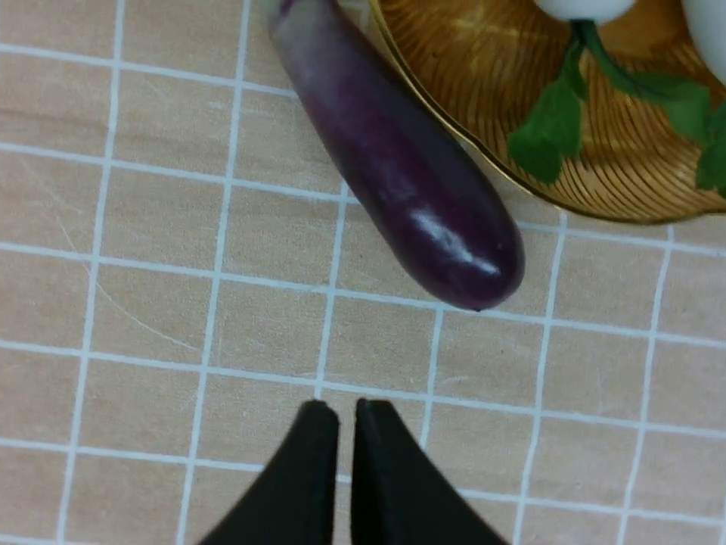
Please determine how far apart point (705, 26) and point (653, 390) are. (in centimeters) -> 15.4
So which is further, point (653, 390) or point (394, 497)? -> point (653, 390)
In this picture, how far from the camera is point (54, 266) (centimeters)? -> 27.0
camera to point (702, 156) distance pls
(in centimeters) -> 29.0
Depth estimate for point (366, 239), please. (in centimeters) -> 28.9
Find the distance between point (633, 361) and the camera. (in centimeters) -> 30.9
